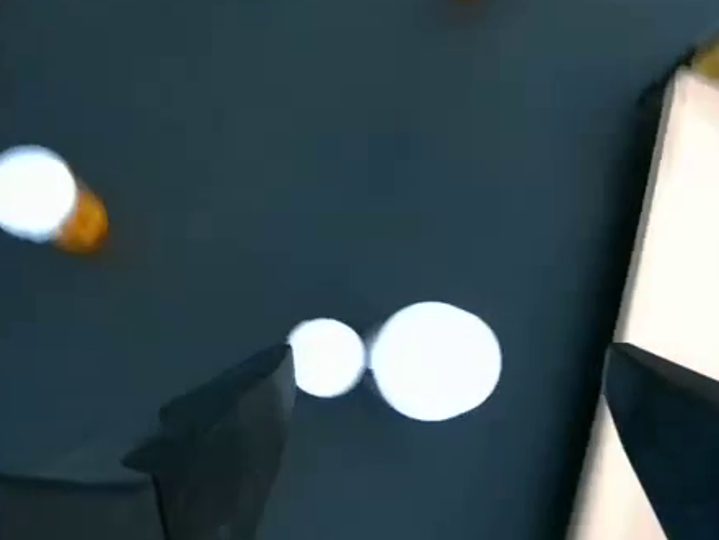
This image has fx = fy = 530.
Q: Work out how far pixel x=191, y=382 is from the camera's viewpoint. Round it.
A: Somewhere near 0.37 metres.
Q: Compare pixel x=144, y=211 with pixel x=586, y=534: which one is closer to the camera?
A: Pixel x=586, y=534, it seems.
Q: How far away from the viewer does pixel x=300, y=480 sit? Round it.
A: Around 0.36 metres.
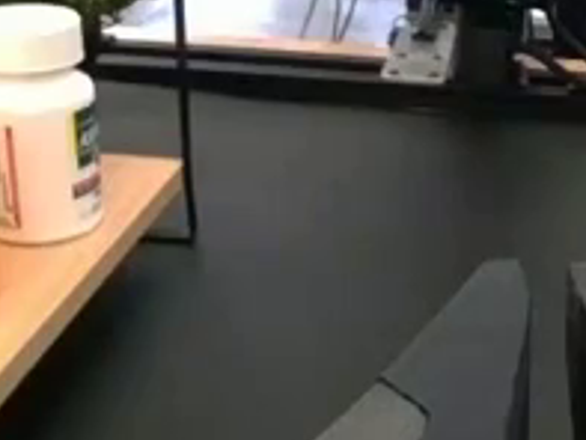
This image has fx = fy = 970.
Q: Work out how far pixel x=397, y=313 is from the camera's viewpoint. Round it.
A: Somewhere near 0.47 metres.
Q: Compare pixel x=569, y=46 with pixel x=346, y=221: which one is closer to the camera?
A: Pixel x=346, y=221, it seems.
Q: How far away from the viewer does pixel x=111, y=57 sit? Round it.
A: Around 0.82 metres.
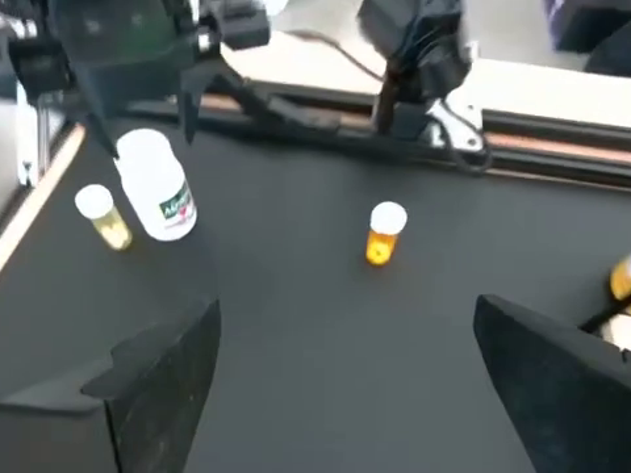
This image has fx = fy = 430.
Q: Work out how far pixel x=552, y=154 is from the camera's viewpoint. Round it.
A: Somewhere near 0.44 metres.
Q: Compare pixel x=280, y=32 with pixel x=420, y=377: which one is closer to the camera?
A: Pixel x=420, y=377, it seems.
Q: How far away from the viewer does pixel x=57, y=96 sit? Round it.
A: Around 0.25 metres.
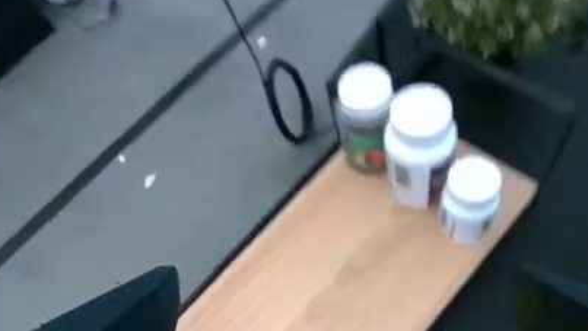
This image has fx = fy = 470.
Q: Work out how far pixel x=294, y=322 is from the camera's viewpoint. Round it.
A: Somewhere near 0.45 metres.
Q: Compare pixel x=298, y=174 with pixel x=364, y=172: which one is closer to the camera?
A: Pixel x=364, y=172, it seems.
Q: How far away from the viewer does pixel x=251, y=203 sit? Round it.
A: Around 1.57 metres.
